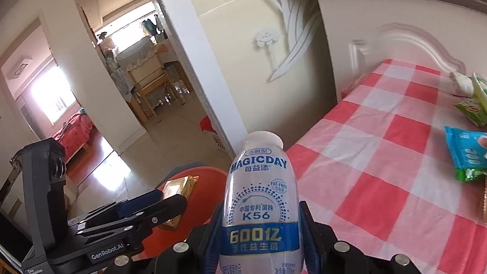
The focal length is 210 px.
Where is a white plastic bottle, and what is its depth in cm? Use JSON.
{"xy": [261, 255], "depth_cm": 8.5}
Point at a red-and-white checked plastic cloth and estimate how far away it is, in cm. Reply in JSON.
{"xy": [374, 168], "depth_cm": 19.4}
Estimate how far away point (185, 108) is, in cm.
209.5
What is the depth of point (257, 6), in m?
0.393
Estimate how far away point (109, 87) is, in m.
1.594
